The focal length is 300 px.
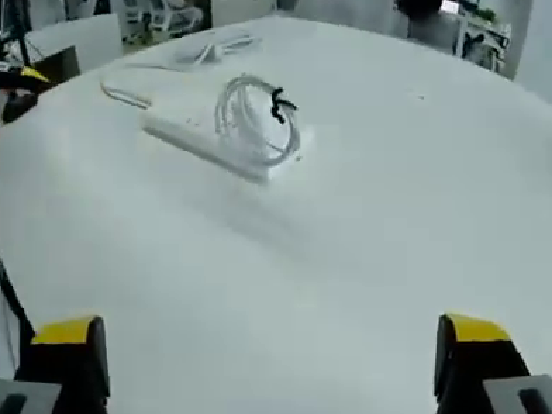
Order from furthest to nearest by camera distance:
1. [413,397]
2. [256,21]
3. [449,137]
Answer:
[256,21] > [449,137] > [413,397]

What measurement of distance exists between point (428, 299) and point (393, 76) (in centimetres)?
49.0

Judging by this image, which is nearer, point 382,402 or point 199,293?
point 382,402

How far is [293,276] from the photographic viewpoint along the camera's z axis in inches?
8.22

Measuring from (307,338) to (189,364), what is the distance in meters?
0.08

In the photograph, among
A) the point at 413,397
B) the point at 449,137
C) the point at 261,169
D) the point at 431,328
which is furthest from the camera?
the point at 449,137

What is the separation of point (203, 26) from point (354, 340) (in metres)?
3.35

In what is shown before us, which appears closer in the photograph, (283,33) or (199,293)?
(199,293)

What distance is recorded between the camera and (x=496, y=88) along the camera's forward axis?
58.6 cm

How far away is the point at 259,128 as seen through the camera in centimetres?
23.9

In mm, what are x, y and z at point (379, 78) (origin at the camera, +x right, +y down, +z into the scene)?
(202, -248, 515)

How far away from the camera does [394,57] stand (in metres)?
0.65

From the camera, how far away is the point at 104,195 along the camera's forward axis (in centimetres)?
26.5

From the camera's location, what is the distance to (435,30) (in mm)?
1459

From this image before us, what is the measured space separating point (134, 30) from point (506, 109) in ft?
15.28

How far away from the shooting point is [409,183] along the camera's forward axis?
0.29 meters

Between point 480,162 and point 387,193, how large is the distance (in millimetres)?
174

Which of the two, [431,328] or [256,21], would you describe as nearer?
[431,328]

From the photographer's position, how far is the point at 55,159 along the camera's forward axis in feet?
1.02

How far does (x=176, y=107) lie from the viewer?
336 mm

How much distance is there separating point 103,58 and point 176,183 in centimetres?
221.1

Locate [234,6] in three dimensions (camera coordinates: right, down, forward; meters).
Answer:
(-0.415, -2.026, 2.497)

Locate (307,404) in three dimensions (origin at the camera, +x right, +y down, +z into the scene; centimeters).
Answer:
(1.9, 11.4, 14.4)
